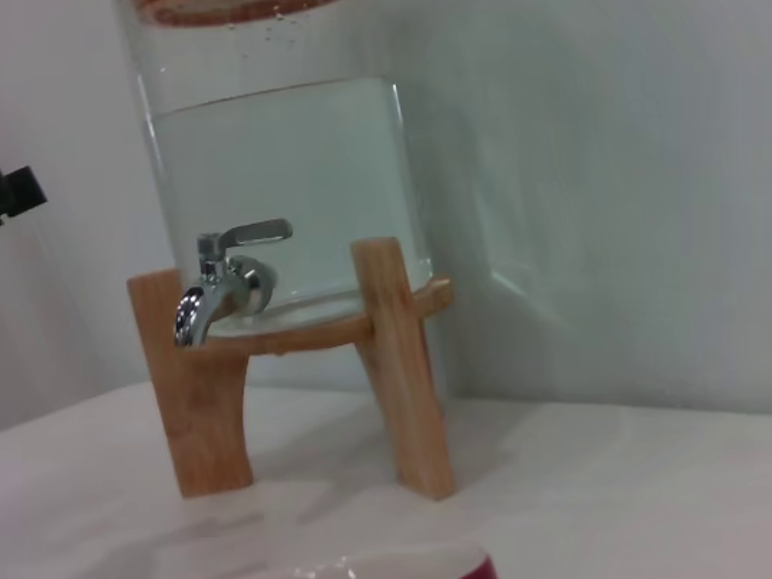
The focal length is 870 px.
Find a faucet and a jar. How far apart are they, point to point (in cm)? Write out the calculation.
Faucet: at (236, 284), depth ≈ 46.4 cm
Jar: at (247, 9), depth ≈ 46.4 cm
Difference across the image ≈ 14.7 cm
Depth difference = 46.4 − 46.4 = 0.0 cm
Total distance = √(difference across the image² + depth difference²) = √(14.7² + 0.0²) = 14.7 cm
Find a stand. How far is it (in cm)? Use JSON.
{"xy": [200, 381], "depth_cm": 54.1}
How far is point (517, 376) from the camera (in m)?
0.617
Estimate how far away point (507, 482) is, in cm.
48.0
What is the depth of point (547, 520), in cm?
42.4
